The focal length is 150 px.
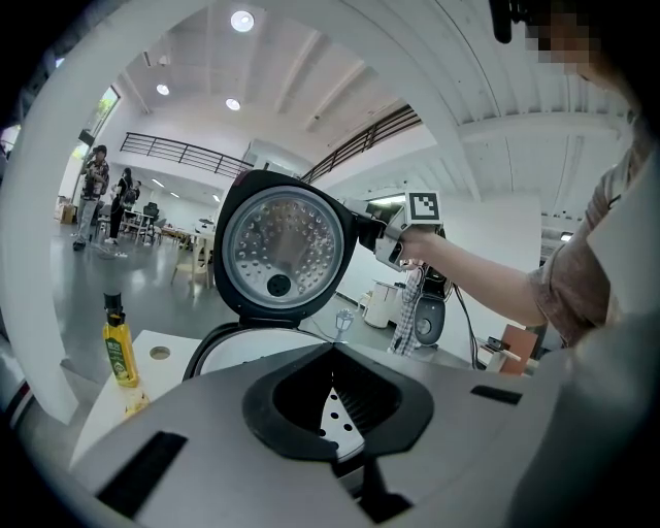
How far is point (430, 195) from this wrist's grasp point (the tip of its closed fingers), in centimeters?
27.8

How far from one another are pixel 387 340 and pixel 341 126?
7373mm

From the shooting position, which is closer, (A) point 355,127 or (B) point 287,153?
(A) point 355,127

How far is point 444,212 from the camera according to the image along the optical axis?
2.262m

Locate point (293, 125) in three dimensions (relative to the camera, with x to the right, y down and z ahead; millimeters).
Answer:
(-1577, -6196, 5307)

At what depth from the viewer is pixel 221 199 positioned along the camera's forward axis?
5046 millimetres

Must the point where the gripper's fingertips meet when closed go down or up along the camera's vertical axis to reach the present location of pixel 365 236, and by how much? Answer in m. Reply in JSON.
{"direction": "up", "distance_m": 0.123}

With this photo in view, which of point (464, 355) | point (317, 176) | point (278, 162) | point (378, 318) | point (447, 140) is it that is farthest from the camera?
point (278, 162)

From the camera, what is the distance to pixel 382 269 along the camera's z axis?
10.413 ft

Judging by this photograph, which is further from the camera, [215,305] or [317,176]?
[317,176]

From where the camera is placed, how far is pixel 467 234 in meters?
1.904

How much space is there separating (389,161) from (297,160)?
5773 mm

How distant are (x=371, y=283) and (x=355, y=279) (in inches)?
20.86

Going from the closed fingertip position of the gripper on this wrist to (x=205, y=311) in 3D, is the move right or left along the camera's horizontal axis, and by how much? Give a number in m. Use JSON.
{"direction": "left", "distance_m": 1.357}

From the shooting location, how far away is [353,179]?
268.0 centimetres

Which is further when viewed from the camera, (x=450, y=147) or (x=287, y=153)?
(x=287, y=153)

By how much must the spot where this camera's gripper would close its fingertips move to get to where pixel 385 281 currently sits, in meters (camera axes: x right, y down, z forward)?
(1.121, 0.230, 2.948)

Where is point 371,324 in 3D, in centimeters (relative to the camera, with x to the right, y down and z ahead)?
(72.7, 99.0, 255.2)

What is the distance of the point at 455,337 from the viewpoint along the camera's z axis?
1760 millimetres

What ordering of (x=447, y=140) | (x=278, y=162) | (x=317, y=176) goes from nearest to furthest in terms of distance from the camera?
(x=447, y=140), (x=317, y=176), (x=278, y=162)

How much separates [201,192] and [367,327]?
25.259 ft

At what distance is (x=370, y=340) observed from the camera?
2.031 meters

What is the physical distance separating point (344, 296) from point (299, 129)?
720.7cm

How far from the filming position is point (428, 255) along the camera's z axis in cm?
26.0

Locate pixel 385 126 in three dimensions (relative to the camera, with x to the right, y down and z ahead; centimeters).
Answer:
(105.0, -266.9, 225.6)

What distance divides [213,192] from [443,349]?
8.238 m

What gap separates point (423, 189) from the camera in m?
2.506
